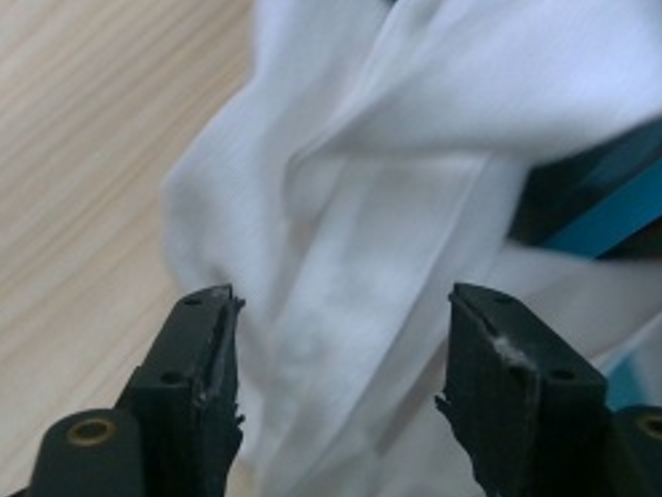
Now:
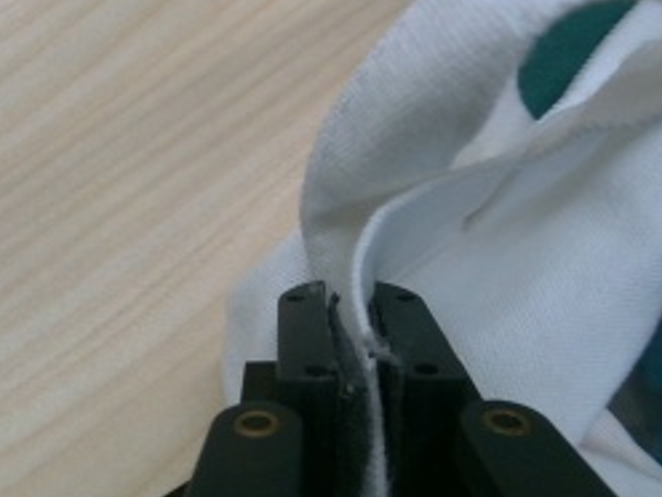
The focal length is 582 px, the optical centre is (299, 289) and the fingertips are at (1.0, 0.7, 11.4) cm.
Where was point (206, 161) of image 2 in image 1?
[132, 97]
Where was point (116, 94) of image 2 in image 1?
[51, 56]
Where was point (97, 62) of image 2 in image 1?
[33, 32]
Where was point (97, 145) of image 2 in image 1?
[38, 98]
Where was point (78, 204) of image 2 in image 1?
[27, 145]
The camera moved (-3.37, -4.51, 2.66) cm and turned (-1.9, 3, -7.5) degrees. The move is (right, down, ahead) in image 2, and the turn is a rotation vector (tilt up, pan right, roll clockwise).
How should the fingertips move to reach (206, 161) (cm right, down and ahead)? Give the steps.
Same point in image 1: (132, 97)
Lens distortion: small
With the camera's turn undone = (132, 97) rotated by (1.9, -3, 7.5) degrees = (125, 49)
Shift in y = 49 - 161 = -112 px
Pixels from centre = 49 - 289 = -240 px
Depth = (focal length * move down - pixels from centre * move ahead) / shift = (582 * (-4.51) - (-240) * 2.66) / (-112) = (-2624.82 - (-638.4)) / (-112) = -1986.42 / (-112) = 17.7 cm
Right of the camera = (x - centre x) * depth / focal length = (206 - 299) * 17.7 / 582 = -2.8 cm
Down from the camera = (y - centre y) * depth / focal length = (161 - 289) * 17.7 / 582 = -3.9 cm
Offset = (right, down, depth) - fingertips = (-2.8, -3.9, 17.7) - (1.0, 0.7, 11.4) = (-3.8, -4.6, 6.3) cm
Between the fingers? no
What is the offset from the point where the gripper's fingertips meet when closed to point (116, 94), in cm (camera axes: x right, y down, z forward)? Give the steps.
Same point in image 1: (51, 56)
Lens distortion: small
With the camera's turn undone = (51, 56) rotated by (1.9, -3, 7.5) degrees = (46, -6)
Shift in y = -6 - 94 = -100 px
Pixels from centre = -6 - 289 = -295 px
Depth = (focal length * move down - pixels from centre * move ahead) / shift = (582 * (-4.51) - (-295) * 2.66) / (-100) = (-2624.82 - (-784.7)) / (-100) = -1840.12 / (-100) = 18.4 cm
Right of the camera = (x - centre x) * depth / focal length = (116 - 299) * 18.4 / 582 = -5.8 cm
Down from the camera = (y - centre y) * depth / focal length = (94 - 289) * 18.4 / 582 = -6.2 cm
Offset = (right, down, depth) - fingertips = (-5.8, -6.2, 18.4) - (1.0, 0.7, 11.4) = (-6.8, -6.9, 7.0) cm
Between the fingers? no
